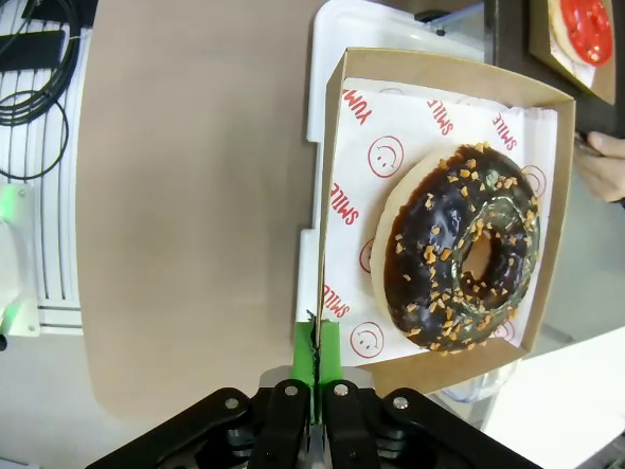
Could you estimate how far pixel (157, 190) is from the camera?
A. 394 millimeters
B. 617 millimeters
A
i need the depth for pixel (95, 133)
A. 198 millimeters
B. 651 millimeters
C. 359 millimeters
C
I want the one farther from the camera, pixel (321, 74) or pixel (11, 382).
A. pixel (11, 382)
B. pixel (321, 74)
A
Distance of pixel (166, 235) from the lens?
A. 211 millimeters
B. 407 millimeters
B
Find the distance between pixel (273, 85) and the camera.
A. 614 millimeters
B. 186 millimeters
C. 412 millimeters
D. 277 millimeters
C
What depth does the camera see pixel (166, 262) at?
A. 1309 millimeters
B. 734 millimeters
C. 412 millimeters
C
